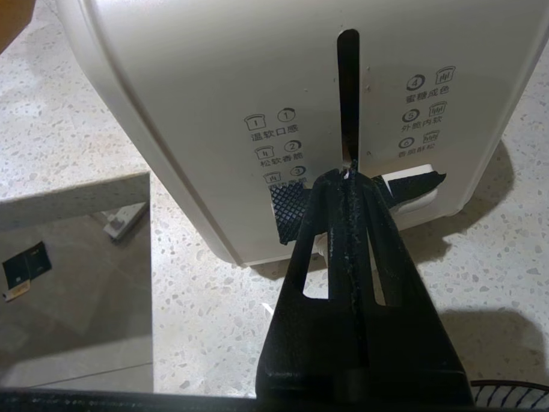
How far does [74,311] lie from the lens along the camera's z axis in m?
1.18

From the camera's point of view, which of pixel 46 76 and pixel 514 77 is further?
pixel 46 76

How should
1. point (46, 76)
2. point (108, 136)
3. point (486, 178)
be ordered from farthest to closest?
1. point (46, 76)
2. point (108, 136)
3. point (486, 178)

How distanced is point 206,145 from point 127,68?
0.03m

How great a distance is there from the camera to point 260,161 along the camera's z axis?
11.9cm

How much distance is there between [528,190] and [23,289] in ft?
4.67

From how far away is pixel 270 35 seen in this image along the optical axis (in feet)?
0.28

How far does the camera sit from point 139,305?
3.624 ft

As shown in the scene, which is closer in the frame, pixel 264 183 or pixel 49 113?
pixel 264 183

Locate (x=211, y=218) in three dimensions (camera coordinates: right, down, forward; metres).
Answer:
(-0.023, 0.005, 0.144)

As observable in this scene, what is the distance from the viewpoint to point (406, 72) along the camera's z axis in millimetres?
98

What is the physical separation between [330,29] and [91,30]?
5.2cm

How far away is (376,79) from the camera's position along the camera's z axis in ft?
0.32

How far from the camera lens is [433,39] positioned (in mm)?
91

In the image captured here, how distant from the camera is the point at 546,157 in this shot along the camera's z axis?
22.9 centimetres

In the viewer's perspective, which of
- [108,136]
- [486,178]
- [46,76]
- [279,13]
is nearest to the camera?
[279,13]

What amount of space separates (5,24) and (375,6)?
0.39 metres

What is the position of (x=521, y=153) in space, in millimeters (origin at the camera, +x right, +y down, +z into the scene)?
(155, -33, 232)

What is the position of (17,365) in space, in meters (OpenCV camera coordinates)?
(-0.720, 0.448, 1.148)

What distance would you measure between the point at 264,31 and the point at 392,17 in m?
0.03

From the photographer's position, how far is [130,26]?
86 mm

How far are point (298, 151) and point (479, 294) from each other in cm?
14.4

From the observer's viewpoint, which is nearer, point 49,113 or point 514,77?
point 514,77
